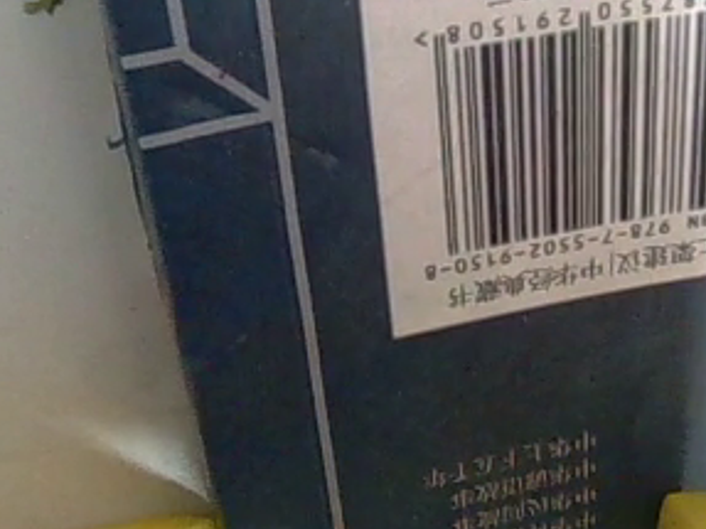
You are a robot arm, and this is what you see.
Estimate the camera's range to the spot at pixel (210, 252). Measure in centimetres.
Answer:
Around 7.1 cm
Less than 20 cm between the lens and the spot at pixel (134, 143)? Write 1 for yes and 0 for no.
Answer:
1
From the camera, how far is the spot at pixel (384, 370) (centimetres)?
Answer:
Around 7.9 cm
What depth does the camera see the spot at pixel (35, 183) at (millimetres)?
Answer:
Around 71 mm
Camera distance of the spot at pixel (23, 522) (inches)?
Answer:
Around 3.4 in
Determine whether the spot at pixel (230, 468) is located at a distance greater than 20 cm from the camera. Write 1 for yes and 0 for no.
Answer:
0
